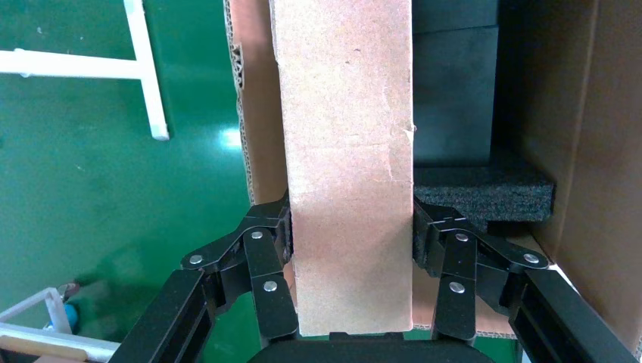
Query: Under 9.8 cm from the camera, the small box near (349, 150)? True or false?
Result: False.
Query: Estimate the distance from the camera to point (181, 69). Round it.
Result: 122 cm.
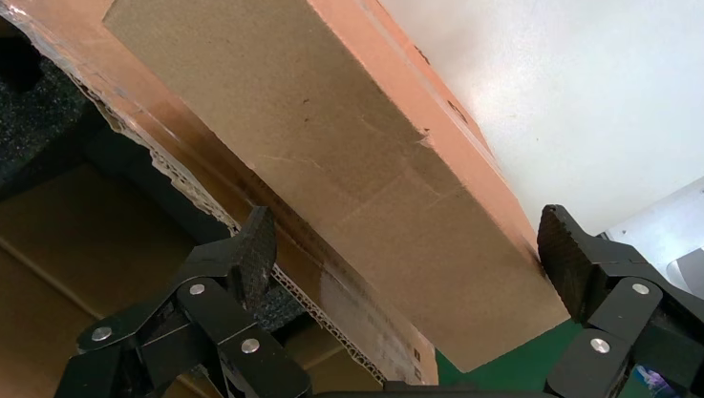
Query: Under 36 cm from the camera, point (161, 221)? True or false?
Result: False.
Query: Estimate the distance from the camera to point (139, 81). Round it.
Result: 19 cm.
